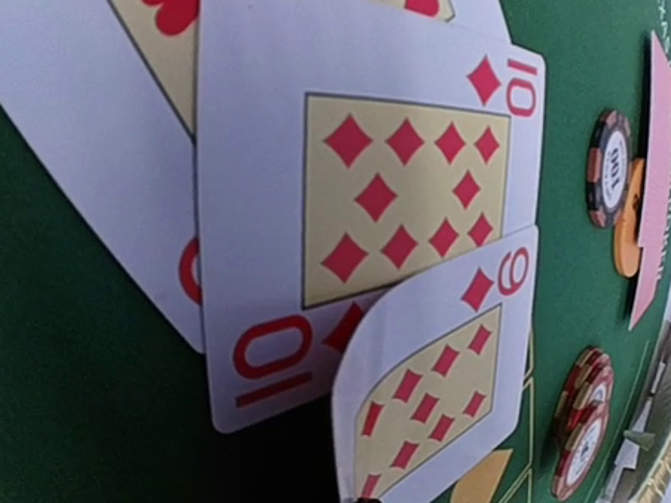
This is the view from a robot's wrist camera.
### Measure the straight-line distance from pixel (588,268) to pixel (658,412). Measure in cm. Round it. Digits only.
19

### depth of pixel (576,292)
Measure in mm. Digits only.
153

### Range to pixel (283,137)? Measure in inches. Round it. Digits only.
3

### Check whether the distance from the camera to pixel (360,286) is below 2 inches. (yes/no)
No.

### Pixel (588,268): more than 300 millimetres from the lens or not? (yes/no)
No.

